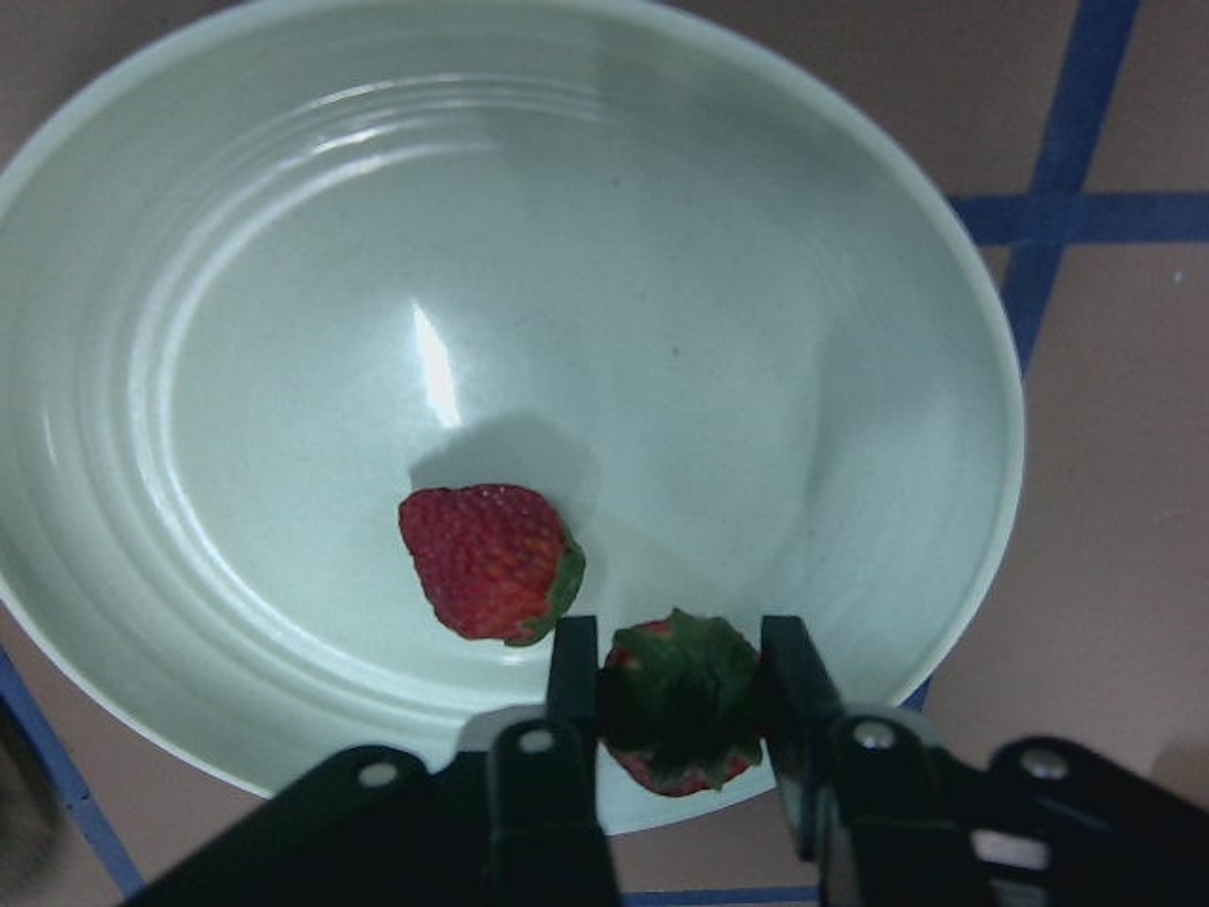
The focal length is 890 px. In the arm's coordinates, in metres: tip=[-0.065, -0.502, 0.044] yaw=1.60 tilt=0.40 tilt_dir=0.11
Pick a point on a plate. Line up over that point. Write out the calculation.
Plate: pixel (342, 256)
Where the gripper would land: (683, 665)
Gap right in the picture ≈ -0.057 m
Gap up in the picture ≈ 0.065 m
Picture right, in the arm's axes = (cos(yaw), sin(yaw)) = (cos(1.60), sin(1.60)) = (-0.029, 1.000)
Picture up, in the arm's axes = (-sin(yaw), cos(yaw)) = (-1.000, -0.029)
Move = gap right × picture right + gap up × picture up = -0.057 × (-0.029, 1.000) + 0.065 × (-1.000, -0.029) = (-0.063, -0.059) m
Target = tip + move = (-0.065, -0.502) + (-0.063, -0.059) = (-0.128, -0.561) m
Distance to move = √((-0.063)² + (-0.059)²) = 0.086 m
Lined up to begin with (within 0.02 m)? 0.086 ≥ 0.02, so no
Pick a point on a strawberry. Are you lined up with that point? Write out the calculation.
Strawberry: pixel (497, 558)
Where the gripper would land: (683, 665)
Gap right in the picture ≈ -0.035 m
Gap up in the picture ≈ 0.010 m
Picture right, in the arm's axes = (cos(yaw), sin(yaw)) = (cos(1.60), sin(1.60)) = (-0.029, 1.000)
Picture up, in the arm's axes = (-sin(yaw), cos(yaw)) = (-1.000, -0.029)
Move = gap right × picture right + gap up × picture up = -0.035 × (-0.029, 1.000) + 0.010 × (-1.000, -0.029) = (-0.009, -0.035) m
Target = tip + move = (-0.065, -0.502) + (-0.009, -0.035) = (-0.074, -0.537) m
Distance to move = √((-0.009)² + (-0.035)²) = 0.036 m
Lined up (within 0.02 m)? 0.036 ≥ 0.02, so no
